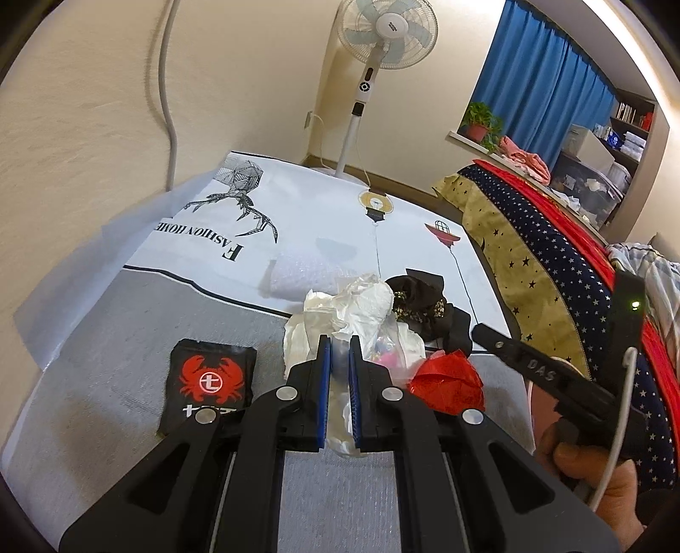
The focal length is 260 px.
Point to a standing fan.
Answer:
(384, 30)

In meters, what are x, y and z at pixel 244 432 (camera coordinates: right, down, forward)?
(-0.025, 0.041, 0.058)

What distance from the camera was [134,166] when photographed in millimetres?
190

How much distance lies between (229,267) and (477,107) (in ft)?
5.943

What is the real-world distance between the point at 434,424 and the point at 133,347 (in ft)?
0.701

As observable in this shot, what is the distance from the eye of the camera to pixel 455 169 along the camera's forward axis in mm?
1389

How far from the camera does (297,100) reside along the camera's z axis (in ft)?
2.453

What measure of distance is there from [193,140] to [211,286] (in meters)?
0.222

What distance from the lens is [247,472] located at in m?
0.045

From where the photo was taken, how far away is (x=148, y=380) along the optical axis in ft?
0.472

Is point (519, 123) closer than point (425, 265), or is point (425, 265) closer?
point (425, 265)

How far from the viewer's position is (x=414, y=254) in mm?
368

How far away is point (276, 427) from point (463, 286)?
1.115 feet

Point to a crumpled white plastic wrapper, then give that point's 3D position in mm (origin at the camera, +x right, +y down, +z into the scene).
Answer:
(352, 306), at (7, 15, 136)

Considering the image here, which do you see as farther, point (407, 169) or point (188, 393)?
point (407, 169)

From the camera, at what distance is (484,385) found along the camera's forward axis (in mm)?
224

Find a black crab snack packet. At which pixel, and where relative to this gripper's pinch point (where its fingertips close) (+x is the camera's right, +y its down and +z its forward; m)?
(211,383), offset (-0.090, 0.038, 0.026)

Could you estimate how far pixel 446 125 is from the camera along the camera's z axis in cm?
121.5

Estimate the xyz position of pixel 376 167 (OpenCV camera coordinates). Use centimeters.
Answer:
(21.1, -64.2, 141.8)
